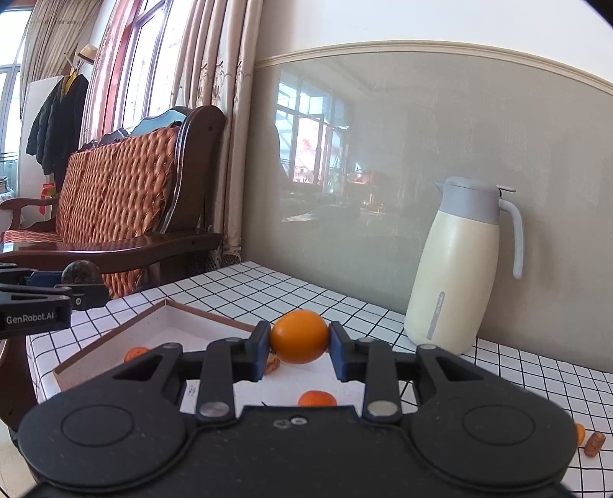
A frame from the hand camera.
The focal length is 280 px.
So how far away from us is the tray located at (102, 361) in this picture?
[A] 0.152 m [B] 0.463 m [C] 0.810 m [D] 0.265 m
D
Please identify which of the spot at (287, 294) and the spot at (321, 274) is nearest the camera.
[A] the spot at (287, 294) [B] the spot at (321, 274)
A
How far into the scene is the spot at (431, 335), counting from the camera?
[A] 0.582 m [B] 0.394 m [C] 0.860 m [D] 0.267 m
B
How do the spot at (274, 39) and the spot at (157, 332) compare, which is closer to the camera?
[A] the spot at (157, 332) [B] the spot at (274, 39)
A
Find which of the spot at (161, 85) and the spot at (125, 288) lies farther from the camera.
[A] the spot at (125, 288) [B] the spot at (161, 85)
B
